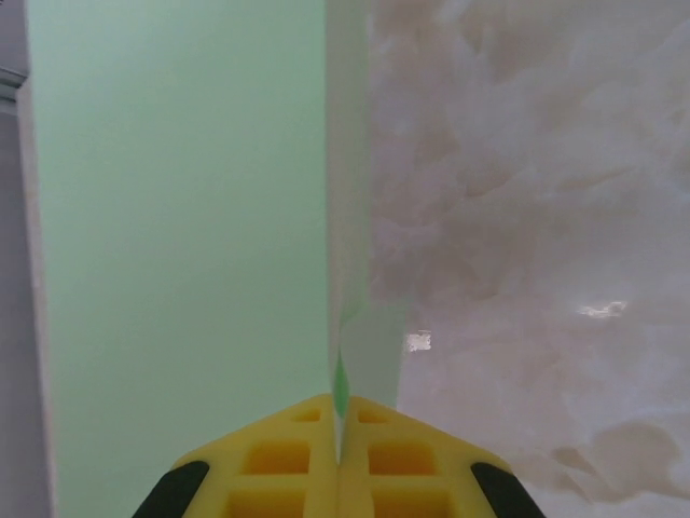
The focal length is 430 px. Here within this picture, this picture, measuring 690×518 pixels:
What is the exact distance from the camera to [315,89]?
0.19m

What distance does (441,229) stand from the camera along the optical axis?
195mm

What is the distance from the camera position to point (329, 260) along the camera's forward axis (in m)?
0.20

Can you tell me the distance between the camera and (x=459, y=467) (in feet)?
0.21

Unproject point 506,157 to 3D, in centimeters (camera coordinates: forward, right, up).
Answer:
(17.9, 7.1, 4.5)

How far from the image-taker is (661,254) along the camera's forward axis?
14.8 centimetres

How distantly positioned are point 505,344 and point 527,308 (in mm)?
18

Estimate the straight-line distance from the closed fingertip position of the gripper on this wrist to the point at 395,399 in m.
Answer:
0.12

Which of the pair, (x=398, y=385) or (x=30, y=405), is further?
(x=30, y=405)

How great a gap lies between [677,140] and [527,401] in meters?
0.11

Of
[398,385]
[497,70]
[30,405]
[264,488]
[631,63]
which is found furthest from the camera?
[30,405]

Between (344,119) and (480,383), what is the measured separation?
136 mm

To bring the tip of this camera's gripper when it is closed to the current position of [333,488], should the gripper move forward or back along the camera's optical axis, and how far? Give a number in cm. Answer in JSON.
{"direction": "back", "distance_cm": 3.5}

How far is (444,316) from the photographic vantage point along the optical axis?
0.19 m

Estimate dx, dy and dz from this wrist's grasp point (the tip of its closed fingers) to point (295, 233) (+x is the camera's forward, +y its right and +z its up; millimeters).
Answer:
(95, -20, 47)

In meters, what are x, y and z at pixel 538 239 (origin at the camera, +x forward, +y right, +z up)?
(0.171, 0.081, 0.010)

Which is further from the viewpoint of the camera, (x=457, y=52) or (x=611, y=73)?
(x=457, y=52)

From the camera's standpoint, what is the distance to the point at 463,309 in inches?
7.42

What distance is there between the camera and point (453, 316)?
0.627ft

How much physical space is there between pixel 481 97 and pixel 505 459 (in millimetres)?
155

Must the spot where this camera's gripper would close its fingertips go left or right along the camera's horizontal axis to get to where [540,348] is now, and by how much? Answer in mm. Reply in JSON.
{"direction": "right", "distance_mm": 81}

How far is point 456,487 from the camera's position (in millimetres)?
58

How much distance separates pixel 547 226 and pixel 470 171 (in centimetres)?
4.0

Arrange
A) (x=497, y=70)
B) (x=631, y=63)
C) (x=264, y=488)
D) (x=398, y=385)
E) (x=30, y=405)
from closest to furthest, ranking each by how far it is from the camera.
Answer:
(x=264, y=488), (x=631, y=63), (x=497, y=70), (x=398, y=385), (x=30, y=405)

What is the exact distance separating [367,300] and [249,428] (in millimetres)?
146

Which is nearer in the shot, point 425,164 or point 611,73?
point 611,73

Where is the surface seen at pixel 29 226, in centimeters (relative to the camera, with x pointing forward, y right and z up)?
(48.0, -35.3, 4.2)
